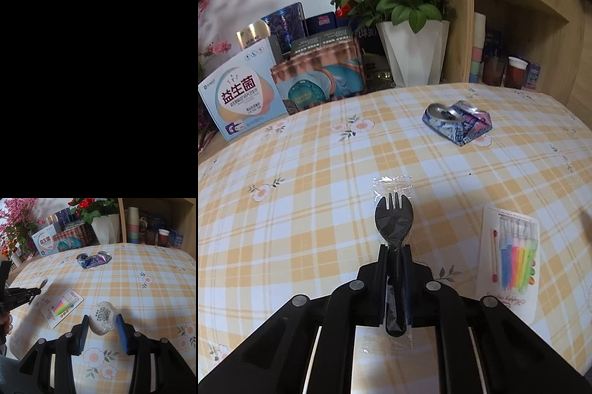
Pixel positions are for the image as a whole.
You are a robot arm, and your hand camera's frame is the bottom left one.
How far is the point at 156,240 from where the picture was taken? 42 cm
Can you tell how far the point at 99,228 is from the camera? 39 cm
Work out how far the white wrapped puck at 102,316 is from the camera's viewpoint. 12 cm
